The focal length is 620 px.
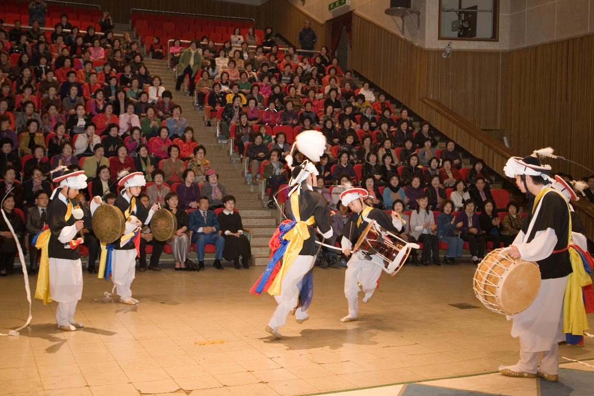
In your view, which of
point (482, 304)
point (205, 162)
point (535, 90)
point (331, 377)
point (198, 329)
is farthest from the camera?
point (535, 90)

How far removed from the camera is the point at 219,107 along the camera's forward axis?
1471 centimetres

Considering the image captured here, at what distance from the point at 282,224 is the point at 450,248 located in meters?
6.26

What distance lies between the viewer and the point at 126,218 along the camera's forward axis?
756cm

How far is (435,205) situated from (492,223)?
1.17 metres

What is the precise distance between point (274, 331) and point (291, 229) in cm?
103

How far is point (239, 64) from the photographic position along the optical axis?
16768 millimetres

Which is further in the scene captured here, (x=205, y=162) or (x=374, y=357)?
(x=205, y=162)

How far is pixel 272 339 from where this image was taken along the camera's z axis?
20.2 ft

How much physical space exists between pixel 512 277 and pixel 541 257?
32 centimetres

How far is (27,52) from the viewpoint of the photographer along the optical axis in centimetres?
1424

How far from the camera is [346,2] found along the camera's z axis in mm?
18751

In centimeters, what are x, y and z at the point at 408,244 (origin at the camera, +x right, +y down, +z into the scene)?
(122, 50, 676)

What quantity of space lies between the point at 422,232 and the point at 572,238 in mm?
5586

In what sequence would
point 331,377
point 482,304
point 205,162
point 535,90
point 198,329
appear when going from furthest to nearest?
point 535,90, point 205,162, point 482,304, point 198,329, point 331,377

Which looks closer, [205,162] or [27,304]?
[27,304]

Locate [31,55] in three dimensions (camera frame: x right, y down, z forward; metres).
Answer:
(-6.02, -3.24, 14.00)

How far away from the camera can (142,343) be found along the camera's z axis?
5.89 m

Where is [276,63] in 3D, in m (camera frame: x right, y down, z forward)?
(-0.58, -3.78, 17.31)

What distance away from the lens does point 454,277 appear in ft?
33.2

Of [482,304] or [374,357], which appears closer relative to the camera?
[374,357]

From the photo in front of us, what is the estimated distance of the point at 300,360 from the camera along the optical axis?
5460 mm

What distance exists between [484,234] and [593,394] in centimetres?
749
